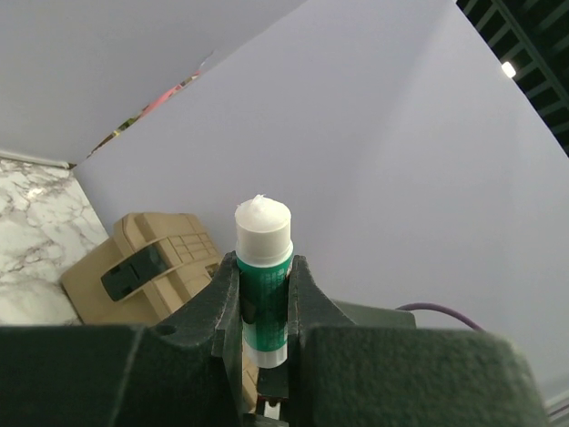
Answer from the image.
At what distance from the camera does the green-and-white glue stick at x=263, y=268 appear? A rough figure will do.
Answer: 12 centimetres
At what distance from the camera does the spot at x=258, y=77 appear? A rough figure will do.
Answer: 84 centimetres
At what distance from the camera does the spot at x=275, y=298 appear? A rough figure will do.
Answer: 10 centimetres
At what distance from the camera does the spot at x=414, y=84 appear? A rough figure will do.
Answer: 77 centimetres
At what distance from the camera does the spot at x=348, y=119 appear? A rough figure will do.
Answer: 80 centimetres
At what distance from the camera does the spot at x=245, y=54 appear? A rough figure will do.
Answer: 84 centimetres
